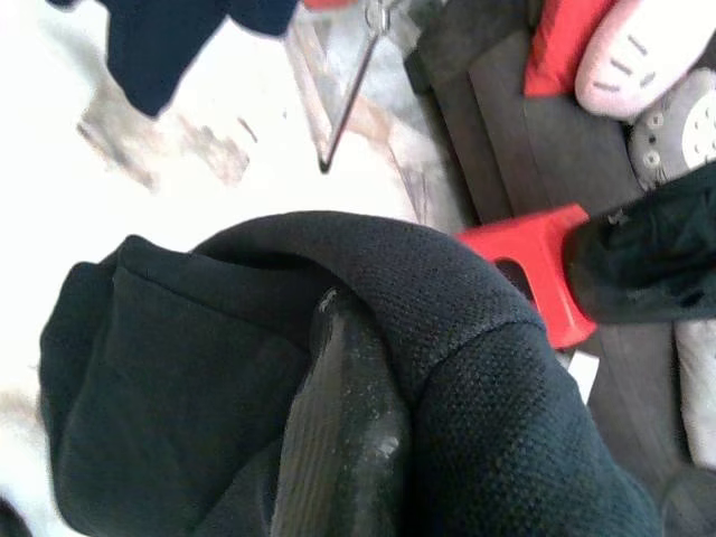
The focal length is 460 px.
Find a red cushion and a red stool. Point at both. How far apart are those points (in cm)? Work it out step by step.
Red cushion: pixel (571, 21), depth: about 95.0 cm
Red stool: pixel (528, 241), depth: about 90.4 cm
Gap in the image plane: about 47.6 cm
Depth gap = 95.0 - 90.4 = 4.6 cm
Distance = sqrt(gap in the image plane^2 + depth gap^2) = sqrt(47.6^2 + 4.6^2) = 47.8 cm
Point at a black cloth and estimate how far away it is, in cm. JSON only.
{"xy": [640, 262], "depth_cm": 75.6}
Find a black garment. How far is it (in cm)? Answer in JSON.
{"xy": [175, 355], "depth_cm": 12.1}
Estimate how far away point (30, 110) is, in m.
0.724
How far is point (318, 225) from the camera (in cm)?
9.0
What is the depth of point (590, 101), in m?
1.010
